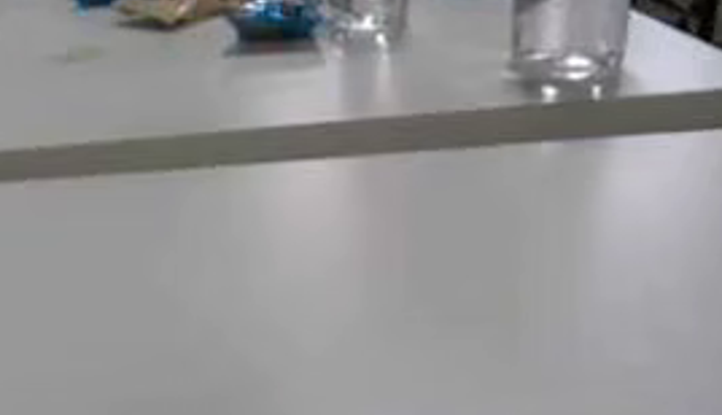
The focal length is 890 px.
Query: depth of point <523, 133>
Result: ~49.4 cm.
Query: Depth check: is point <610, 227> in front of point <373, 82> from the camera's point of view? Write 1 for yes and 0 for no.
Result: 1
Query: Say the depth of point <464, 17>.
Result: ~67.9 cm.
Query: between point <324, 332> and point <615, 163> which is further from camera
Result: Point <615, 163>.
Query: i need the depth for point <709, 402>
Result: ~25.5 cm.
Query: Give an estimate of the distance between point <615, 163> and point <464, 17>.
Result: ~29.4 cm.
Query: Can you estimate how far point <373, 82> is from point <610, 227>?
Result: ~22.1 cm.
